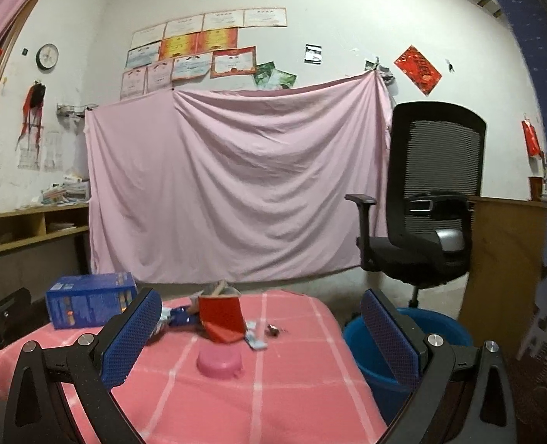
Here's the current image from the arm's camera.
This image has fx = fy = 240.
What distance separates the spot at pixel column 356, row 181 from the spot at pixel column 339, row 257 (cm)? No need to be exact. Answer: 44
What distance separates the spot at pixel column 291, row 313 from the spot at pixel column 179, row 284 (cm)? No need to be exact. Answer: 109
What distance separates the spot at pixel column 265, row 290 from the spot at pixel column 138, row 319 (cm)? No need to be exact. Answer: 131
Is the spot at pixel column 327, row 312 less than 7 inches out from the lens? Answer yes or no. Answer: no
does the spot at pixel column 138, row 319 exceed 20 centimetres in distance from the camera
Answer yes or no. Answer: no
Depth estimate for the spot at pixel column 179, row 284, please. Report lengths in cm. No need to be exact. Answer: 133
